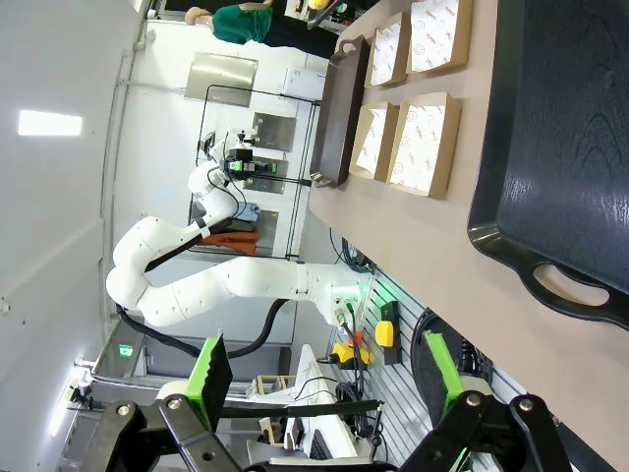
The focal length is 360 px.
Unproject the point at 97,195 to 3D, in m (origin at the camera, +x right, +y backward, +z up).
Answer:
(-2.441, -3.391, 0.540)

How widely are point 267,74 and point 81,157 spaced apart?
2.365 m

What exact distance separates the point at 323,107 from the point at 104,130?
10.809 ft

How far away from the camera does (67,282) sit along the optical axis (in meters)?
2.798

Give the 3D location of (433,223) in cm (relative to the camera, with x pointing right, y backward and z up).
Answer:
(15.7, -47.0, 2.8)

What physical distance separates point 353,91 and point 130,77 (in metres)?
4.027

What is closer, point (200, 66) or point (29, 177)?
point (29, 177)

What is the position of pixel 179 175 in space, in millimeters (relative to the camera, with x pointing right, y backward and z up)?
(-1663, -3976, 816)

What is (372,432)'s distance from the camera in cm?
79.3

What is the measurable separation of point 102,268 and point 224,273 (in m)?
3.702

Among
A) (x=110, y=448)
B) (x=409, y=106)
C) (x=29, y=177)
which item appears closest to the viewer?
(x=110, y=448)

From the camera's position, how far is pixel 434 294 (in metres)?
0.448

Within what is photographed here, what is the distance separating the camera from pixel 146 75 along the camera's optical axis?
362.1 cm

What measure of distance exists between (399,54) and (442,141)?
0.243 metres

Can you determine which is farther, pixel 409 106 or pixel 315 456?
pixel 315 456

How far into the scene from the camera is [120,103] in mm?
3480

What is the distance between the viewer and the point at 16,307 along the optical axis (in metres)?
1.857

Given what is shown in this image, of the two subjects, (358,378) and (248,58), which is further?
(248,58)

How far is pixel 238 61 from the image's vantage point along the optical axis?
385.0 cm

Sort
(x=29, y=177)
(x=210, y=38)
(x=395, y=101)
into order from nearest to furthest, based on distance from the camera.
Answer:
1. (x=395, y=101)
2. (x=29, y=177)
3. (x=210, y=38)

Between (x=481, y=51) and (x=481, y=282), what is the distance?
11.61 inches

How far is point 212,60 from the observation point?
3.778 meters

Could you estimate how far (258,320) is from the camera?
4.493 meters
